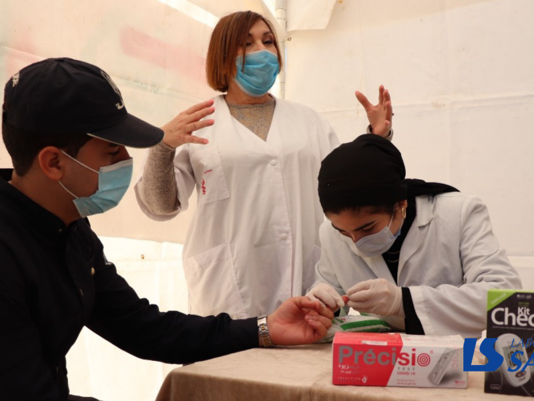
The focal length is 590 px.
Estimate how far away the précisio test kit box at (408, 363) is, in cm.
113.8
